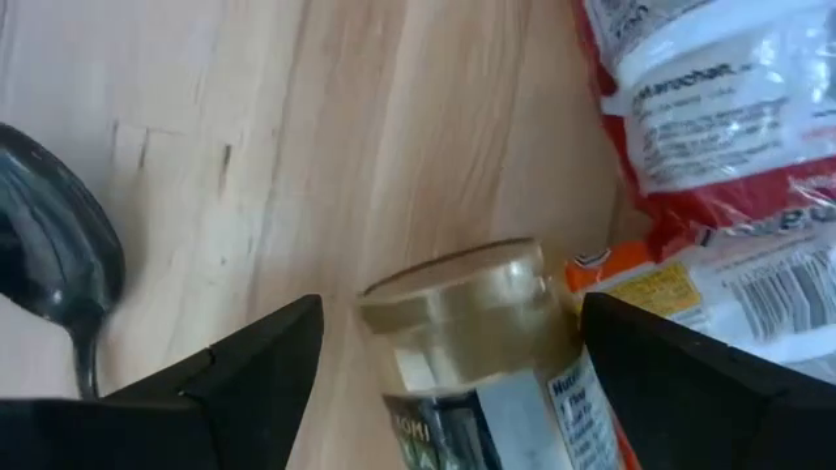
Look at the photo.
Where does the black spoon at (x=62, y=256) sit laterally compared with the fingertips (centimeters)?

Left by 11.3 cm

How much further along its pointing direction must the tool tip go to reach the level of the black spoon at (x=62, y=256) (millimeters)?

14 mm

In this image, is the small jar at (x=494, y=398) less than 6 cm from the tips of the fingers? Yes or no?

Yes

